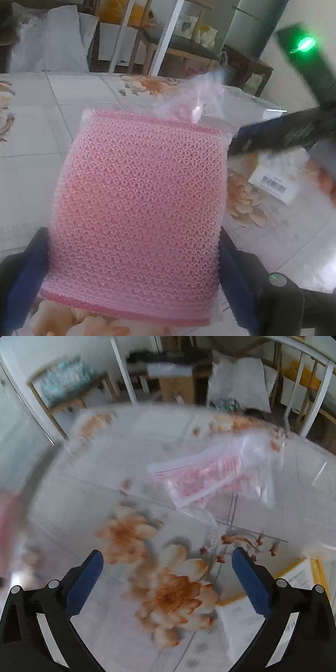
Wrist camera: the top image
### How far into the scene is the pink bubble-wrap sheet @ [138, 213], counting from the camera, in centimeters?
around 11.3 centimeters

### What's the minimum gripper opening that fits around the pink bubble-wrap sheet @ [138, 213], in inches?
around 3.1 inches

